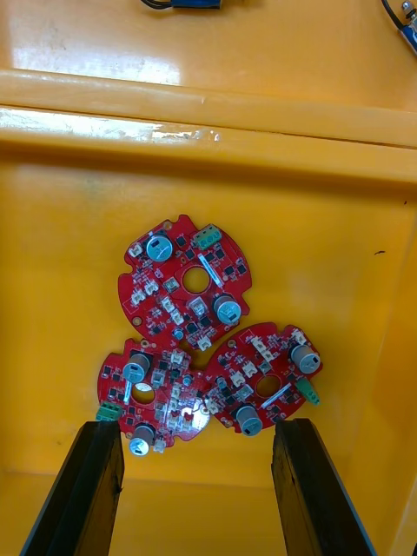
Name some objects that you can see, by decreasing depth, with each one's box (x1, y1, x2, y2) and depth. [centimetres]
- red circuit board: [97, 339, 209, 447], 26.1 cm
- red circuit board: [204, 322, 320, 433], 25.1 cm
- red circuit board: [118, 215, 251, 350], 23.4 cm

